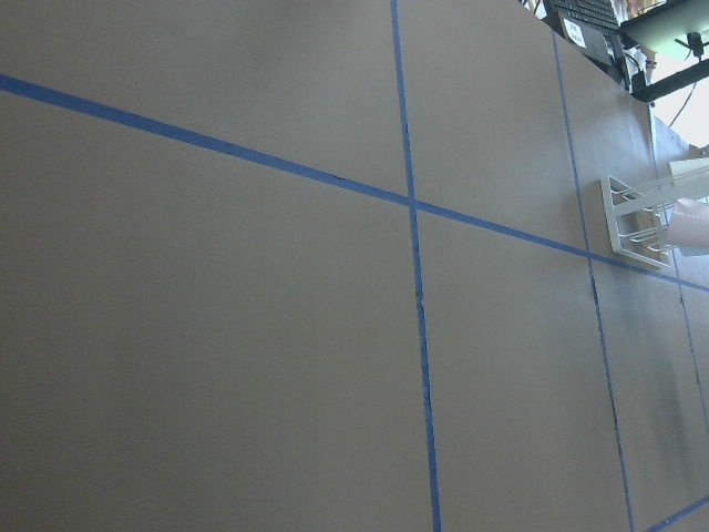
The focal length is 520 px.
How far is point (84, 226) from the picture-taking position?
310 mm

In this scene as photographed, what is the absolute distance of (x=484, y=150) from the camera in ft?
2.101

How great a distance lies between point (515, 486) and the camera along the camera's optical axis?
0.538m

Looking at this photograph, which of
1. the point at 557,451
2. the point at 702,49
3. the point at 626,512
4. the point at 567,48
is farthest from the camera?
the point at 702,49

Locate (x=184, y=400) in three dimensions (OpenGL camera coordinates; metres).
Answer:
(-0.108, -0.084, -0.327)

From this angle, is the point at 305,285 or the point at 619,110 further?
the point at 619,110

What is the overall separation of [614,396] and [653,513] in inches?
7.13

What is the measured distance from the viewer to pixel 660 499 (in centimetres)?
76.6

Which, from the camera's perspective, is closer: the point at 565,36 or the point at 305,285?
the point at 305,285

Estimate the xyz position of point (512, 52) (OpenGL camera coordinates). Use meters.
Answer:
(0.230, 0.316, -0.752)

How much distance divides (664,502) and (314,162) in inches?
29.35

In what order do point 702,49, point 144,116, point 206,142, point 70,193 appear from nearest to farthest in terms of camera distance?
point 70,193
point 144,116
point 206,142
point 702,49

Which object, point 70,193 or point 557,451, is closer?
point 70,193

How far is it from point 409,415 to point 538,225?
0.362 meters

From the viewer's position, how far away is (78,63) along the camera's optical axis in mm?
328

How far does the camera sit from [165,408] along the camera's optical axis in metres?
0.319

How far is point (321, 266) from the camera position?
1.397ft

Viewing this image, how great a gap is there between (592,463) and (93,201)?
0.640 metres

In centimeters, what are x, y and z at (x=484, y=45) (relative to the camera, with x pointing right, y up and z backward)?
(17.6, 30.3, -69.9)

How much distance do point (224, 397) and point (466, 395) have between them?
0.265 metres

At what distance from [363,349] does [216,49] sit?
269 millimetres

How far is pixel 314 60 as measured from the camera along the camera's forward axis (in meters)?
0.472

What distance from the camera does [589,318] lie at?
73.6cm
